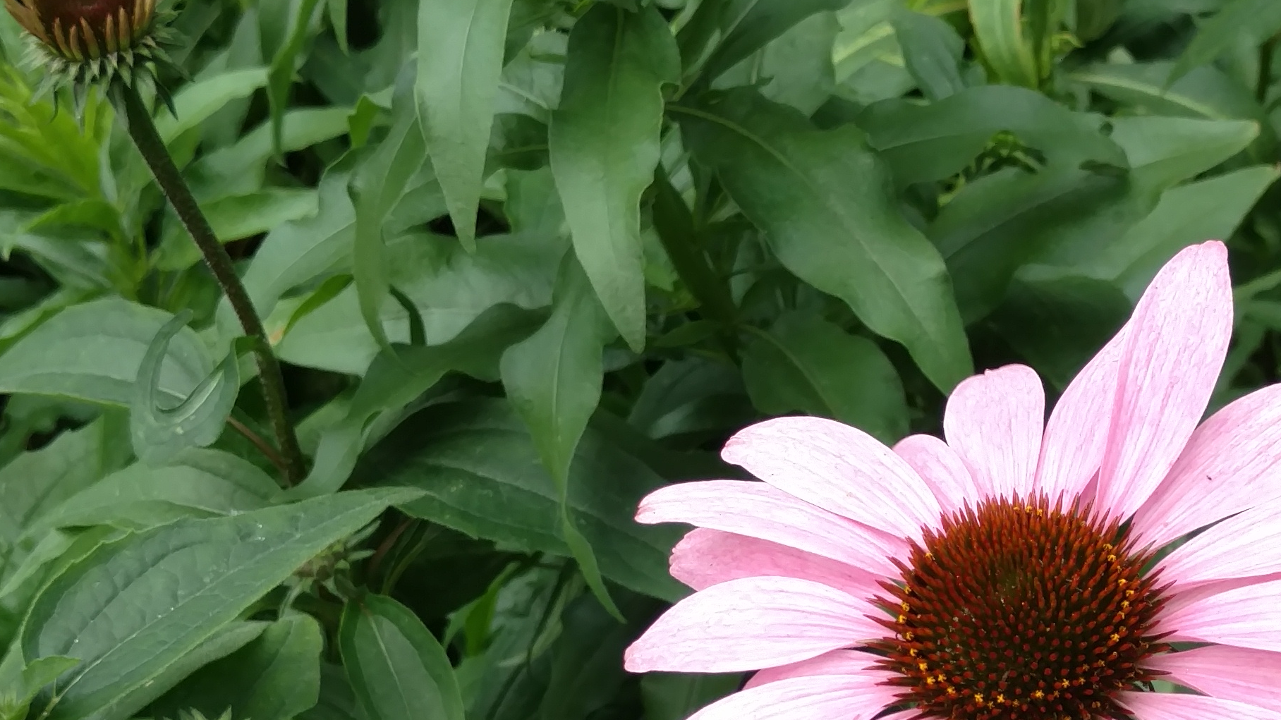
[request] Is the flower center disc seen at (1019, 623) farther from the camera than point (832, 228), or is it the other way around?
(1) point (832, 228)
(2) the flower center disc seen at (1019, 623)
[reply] 1
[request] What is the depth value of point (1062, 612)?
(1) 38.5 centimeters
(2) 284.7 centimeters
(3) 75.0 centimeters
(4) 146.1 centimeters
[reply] 1
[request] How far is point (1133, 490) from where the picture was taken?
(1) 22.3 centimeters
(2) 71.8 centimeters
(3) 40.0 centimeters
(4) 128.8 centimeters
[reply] 3
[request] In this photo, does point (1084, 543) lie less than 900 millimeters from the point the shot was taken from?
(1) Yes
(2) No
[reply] 1
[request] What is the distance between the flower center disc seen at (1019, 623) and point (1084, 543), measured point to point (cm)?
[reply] 1.7 centimeters.
